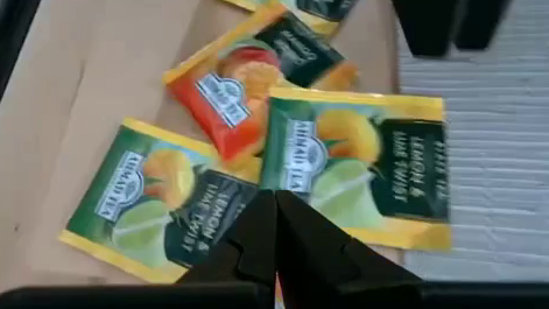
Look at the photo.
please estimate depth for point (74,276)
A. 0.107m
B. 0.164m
B.
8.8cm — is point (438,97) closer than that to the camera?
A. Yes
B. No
B.
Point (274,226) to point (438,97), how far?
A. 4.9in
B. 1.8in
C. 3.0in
A.
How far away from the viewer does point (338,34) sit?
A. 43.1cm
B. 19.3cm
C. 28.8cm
B.
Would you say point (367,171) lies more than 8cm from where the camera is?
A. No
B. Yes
B.
